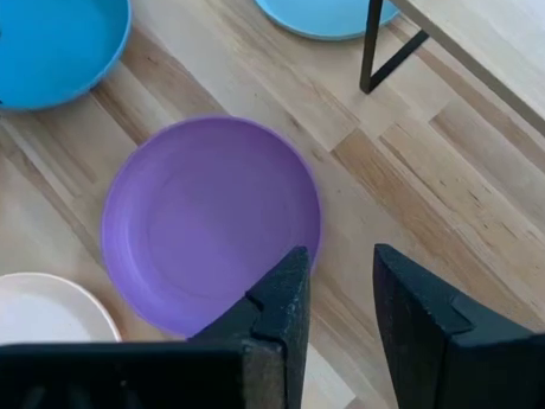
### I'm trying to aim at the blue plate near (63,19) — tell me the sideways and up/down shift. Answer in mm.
Left: 268 mm, up: 90 mm.

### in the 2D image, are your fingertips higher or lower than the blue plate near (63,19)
Lower.

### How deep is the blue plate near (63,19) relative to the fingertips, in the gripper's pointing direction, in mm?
346 mm.

